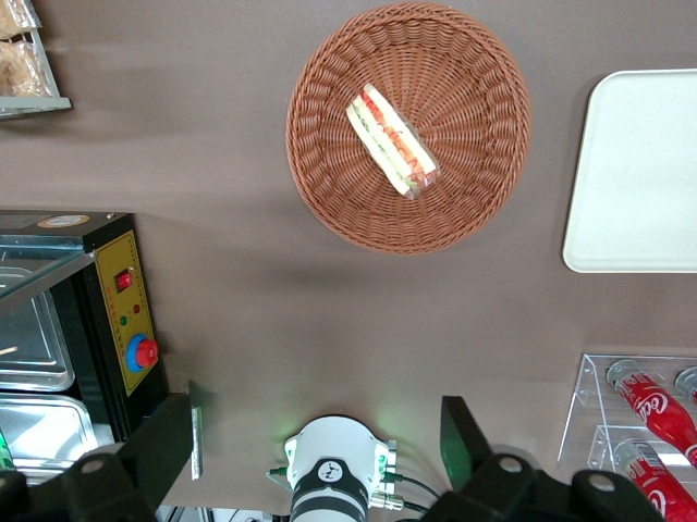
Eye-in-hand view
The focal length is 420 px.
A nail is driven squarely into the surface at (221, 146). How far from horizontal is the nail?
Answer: Approximately 90 deg.
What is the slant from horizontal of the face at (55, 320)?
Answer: Approximately 29 deg.
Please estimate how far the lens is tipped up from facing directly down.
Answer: Approximately 22 deg.
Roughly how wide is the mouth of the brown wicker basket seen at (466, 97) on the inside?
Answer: Approximately 27.4 cm.
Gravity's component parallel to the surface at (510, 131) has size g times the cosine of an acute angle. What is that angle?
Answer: Approximately 27 deg.
